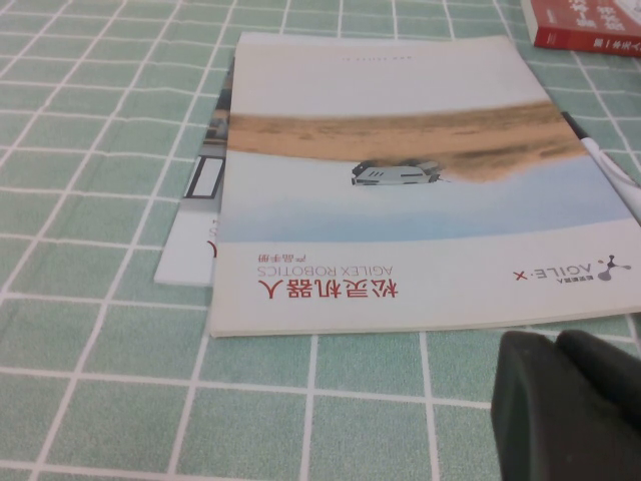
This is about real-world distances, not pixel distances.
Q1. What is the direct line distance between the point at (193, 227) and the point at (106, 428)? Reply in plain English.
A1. Around 124mm, point to point.

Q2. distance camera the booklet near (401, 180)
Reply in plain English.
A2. About 367mm from the camera.

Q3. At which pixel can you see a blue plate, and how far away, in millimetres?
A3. This image doesn't seem to have a blue plate in it.

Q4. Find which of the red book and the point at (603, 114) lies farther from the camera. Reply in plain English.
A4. The red book.

